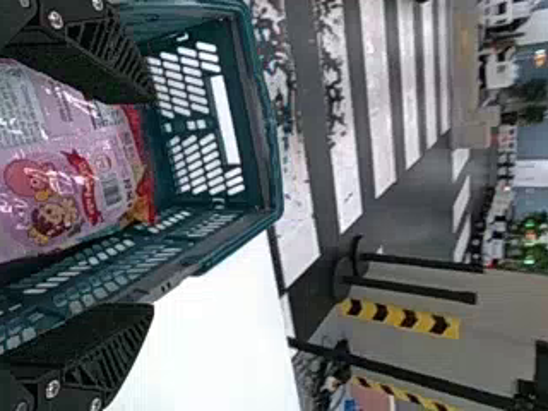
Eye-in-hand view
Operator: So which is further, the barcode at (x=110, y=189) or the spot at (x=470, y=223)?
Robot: the spot at (x=470, y=223)
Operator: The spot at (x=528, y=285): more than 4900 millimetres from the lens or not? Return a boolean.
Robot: false
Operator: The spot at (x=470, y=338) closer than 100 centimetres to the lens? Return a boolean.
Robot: false
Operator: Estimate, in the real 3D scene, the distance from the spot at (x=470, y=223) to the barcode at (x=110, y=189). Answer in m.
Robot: about 9.002 metres
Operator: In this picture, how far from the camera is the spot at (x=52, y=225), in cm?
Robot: about 28.7 centimetres
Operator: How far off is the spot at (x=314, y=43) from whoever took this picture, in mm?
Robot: about 2175 millimetres
